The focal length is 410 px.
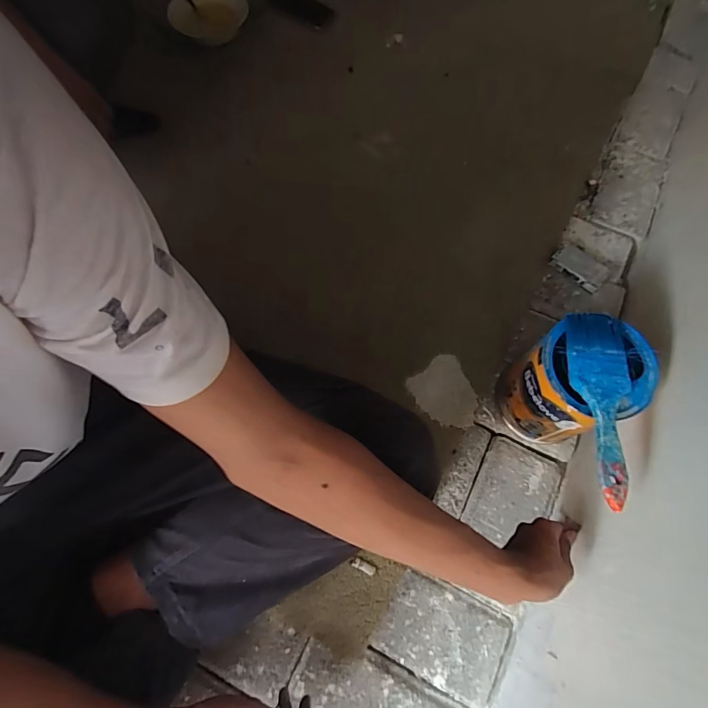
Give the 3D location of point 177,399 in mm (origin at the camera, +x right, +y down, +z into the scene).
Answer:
(-100, 25, 231)

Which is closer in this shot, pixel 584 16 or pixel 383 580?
pixel 383 580

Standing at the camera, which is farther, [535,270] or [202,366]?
[535,270]

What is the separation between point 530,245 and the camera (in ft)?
2.316

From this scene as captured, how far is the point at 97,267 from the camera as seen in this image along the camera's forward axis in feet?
0.549

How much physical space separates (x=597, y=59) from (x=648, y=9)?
29.5 cm

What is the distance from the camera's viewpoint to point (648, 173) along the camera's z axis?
30.86 inches

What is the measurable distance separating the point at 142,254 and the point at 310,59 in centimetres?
91.2

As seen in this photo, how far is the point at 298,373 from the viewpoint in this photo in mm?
456

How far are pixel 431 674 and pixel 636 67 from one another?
1178 mm

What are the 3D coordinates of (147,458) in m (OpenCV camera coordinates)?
(-0.210, 0.106, 0.416)

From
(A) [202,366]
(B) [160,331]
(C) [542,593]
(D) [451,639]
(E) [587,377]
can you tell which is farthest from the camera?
(D) [451,639]

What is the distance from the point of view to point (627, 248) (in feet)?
2.362

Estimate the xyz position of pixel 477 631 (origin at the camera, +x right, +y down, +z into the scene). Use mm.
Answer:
(152, 343, 507)

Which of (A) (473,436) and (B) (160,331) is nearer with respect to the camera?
(B) (160,331)

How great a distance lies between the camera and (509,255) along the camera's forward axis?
0.698m

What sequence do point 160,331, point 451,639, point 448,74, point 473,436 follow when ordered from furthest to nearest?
point 448,74
point 473,436
point 451,639
point 160,331

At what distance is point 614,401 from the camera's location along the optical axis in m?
0.429

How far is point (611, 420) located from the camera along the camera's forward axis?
1.384ft

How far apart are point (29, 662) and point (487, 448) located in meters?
0.560

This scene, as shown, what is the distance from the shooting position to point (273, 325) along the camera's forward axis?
62.4 cm

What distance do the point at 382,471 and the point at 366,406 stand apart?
0.276 feet

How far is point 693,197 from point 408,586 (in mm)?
757
